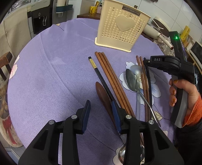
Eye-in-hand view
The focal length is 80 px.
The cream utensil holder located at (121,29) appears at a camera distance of 7 inches.
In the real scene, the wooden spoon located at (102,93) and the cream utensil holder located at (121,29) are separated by 7 inches, point to point.
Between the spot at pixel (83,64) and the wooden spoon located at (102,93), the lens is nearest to the wooden spoon located at (102,93).
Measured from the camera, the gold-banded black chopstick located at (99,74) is 6 inches away.
